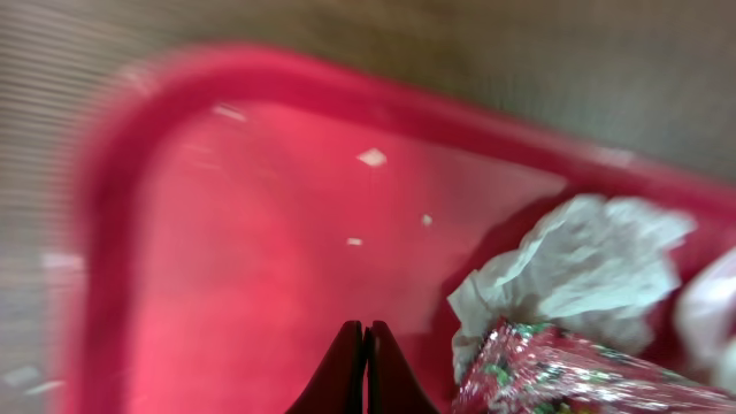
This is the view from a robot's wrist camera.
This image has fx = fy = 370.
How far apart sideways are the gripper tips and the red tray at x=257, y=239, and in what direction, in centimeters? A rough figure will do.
Just about 4 cm left.

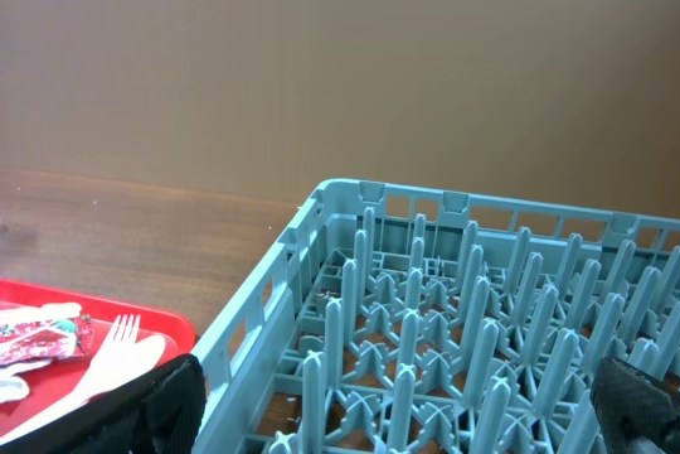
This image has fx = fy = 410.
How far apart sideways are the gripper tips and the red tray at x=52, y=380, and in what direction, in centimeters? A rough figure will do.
Just about 26 cm left.

